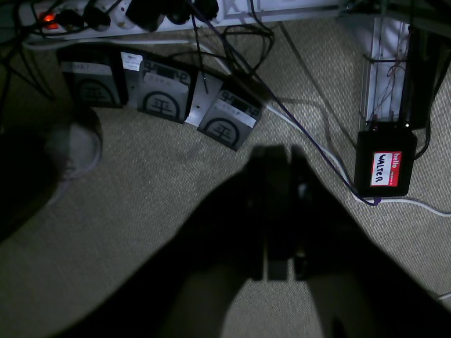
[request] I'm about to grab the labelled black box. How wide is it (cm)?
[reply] 9.9 cm
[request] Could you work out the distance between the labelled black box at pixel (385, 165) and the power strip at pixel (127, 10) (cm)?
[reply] 46.0 cm
